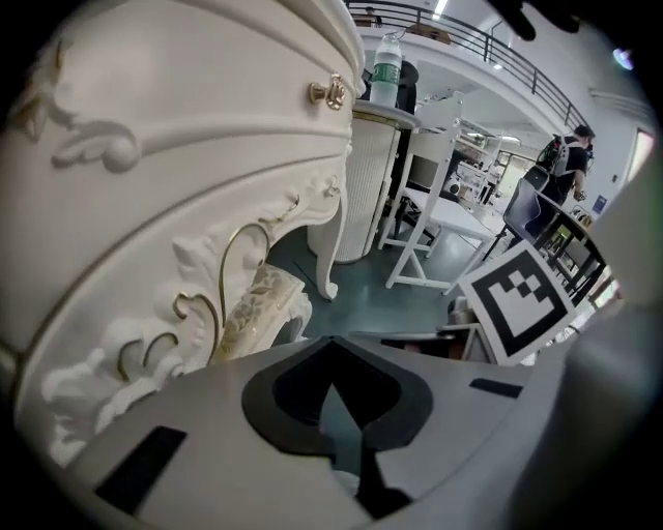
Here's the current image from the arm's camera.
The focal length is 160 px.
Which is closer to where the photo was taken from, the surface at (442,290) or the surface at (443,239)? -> the surface at (442,290)
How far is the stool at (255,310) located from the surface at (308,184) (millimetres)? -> about 188 millimetres
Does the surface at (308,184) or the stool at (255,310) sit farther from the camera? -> the stool at (255,310)
